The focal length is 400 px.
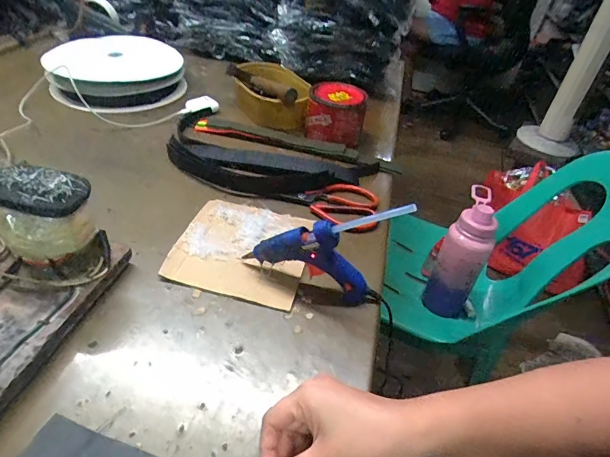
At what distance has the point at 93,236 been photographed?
16.37 inches

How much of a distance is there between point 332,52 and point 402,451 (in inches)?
33.10

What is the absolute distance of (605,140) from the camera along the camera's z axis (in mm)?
1845

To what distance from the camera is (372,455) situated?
28.5 centimetres

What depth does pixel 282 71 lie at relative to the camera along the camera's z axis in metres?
0.857

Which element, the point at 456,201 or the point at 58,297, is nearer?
the point at 58,297

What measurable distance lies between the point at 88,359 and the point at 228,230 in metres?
0.219

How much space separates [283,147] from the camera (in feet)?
2.377

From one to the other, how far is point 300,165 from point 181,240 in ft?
0.752

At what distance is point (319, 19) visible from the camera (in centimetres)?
86.2

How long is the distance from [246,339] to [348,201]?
27.7 cm

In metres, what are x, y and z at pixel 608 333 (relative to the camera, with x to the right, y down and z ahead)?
(0.988, 0.343, 1.292)

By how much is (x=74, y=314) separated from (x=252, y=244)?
0.207 m

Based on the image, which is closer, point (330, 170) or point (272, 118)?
point (330, 170)

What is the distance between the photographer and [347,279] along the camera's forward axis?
445 mm

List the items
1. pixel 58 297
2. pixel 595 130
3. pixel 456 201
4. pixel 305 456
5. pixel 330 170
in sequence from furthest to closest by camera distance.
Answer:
pixel 456 201, pixel 595 130, pixel 330 170, pixel 58 297, pixel 305 456

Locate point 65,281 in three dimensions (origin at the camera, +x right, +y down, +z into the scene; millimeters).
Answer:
(-238, 53, 395)

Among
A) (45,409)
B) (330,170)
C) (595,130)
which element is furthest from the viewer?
(595,130)

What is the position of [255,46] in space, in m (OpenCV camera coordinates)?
(-0.124, -0.459, 1.000)

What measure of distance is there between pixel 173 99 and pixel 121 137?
6.87 inches

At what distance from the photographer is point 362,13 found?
2.674 feet

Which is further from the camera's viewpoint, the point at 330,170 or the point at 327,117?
the point at 327,117

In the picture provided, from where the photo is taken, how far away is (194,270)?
464 millimetres
